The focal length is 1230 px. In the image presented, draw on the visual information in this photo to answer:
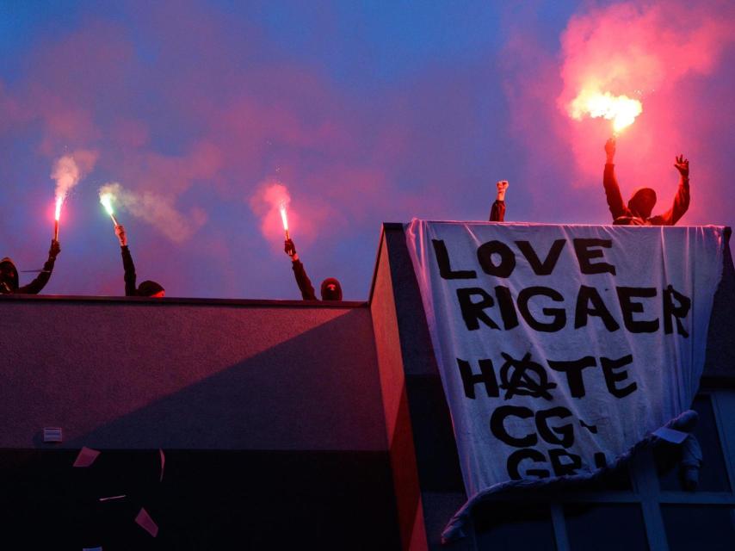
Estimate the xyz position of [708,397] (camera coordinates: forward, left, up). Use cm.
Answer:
(1052, -291, -104)

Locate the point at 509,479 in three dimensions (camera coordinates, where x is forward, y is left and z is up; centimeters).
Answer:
(940, -109, -155)

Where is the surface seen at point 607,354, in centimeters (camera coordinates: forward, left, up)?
(1026, -199, -65)

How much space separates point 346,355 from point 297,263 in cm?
231

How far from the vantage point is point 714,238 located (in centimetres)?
1120

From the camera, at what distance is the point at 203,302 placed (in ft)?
37.3

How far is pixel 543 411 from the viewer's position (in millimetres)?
9836

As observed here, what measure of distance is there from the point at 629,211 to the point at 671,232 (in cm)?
75

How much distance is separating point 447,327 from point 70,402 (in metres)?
3.28

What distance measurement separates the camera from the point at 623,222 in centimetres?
1150

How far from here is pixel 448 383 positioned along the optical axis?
988 cm

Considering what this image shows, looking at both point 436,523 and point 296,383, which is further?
point 296,383

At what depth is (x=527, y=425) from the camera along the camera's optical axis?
9711 millimetres

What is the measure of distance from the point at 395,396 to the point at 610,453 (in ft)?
6.10

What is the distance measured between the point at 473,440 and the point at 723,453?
2.18 meters

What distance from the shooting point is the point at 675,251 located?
11.0m

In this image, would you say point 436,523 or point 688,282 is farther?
point 688,282

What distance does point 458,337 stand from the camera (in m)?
10.2

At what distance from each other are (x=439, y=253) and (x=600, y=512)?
259cm

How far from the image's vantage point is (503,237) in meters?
10.9
